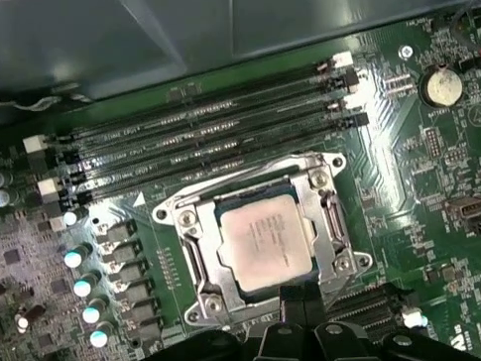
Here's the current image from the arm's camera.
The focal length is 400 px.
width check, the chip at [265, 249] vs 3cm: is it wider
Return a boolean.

True

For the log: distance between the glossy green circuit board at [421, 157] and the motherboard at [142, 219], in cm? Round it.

15cm

